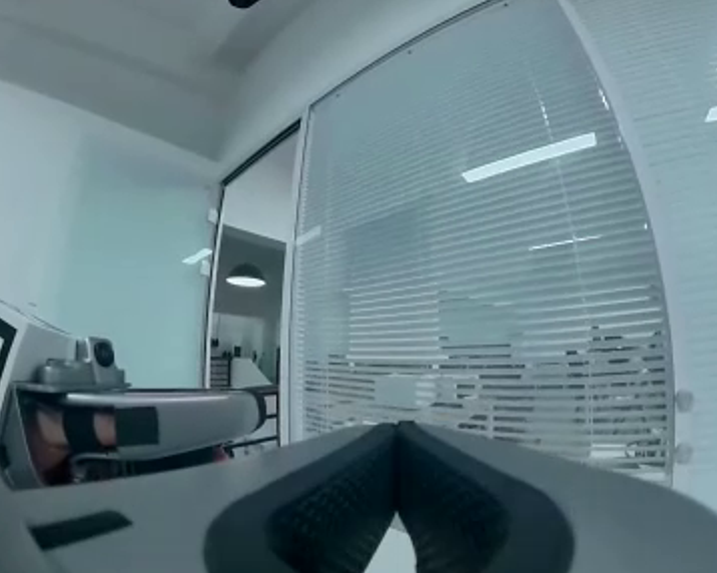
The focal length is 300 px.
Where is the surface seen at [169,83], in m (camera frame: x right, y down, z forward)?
(-1.305, -1.346, 1.663)

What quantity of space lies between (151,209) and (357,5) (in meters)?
1.508

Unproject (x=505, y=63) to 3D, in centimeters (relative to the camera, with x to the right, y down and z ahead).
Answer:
(38.1, -60.1, 64.0)

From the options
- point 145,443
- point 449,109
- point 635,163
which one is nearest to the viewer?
point 145,443

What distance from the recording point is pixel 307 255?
1065 mm

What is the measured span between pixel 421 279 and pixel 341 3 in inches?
62.56

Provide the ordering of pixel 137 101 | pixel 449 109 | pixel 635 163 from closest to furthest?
pixel 635 163
pixel 449 109
pixel 137 101

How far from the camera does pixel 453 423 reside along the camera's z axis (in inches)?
24.77

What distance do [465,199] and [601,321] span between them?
1.338 ft

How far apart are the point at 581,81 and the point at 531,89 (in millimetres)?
123

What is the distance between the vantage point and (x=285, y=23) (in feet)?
5.470

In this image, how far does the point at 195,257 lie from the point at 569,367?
6.000 feet

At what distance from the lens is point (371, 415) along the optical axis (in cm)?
78.6

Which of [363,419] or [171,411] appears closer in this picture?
[171,411]

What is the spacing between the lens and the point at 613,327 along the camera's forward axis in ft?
1.425

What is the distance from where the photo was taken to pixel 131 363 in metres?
1.389

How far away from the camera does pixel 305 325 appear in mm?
1020

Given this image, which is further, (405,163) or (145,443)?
(405,163)

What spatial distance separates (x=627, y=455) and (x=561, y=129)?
2.209 feet

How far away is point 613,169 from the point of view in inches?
17.87

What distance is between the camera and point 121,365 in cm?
135.3

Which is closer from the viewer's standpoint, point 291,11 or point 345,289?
point 345,289

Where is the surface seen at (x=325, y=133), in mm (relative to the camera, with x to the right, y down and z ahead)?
(-138, -599, 1115)
